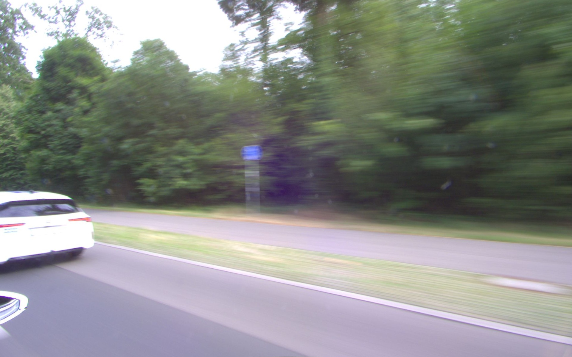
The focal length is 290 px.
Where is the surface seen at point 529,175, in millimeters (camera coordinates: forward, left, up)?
(8757, -7289, 234)

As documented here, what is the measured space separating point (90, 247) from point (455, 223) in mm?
9962

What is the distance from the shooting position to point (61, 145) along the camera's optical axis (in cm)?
2224

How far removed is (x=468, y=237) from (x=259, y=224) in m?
6.70

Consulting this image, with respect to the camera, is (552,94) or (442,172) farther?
(442,172)

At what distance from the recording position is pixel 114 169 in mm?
19605

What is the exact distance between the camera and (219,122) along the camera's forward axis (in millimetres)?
18089

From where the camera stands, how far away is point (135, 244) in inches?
312

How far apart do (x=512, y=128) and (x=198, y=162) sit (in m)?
14.1

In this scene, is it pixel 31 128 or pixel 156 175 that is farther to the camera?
pixel 31 128

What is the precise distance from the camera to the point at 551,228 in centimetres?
822

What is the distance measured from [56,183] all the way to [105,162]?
44.3ft

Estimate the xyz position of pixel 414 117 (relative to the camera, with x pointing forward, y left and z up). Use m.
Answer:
(10.99, -4.82, 2.42)

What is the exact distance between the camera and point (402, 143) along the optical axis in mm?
10711

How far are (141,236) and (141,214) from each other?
7076 millimetres

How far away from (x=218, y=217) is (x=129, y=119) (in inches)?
401

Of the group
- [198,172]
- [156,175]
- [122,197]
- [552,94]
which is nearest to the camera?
[552,94]

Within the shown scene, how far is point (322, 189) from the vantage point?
42.6 ft

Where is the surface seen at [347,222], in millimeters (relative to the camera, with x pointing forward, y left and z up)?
(10954, -2290, -1409)

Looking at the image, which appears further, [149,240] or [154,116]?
[154,116]

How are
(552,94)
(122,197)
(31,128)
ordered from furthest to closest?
(31,128)
(122,197)
(552,94)

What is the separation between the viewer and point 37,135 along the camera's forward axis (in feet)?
73.5

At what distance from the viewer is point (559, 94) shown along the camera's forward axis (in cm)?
692
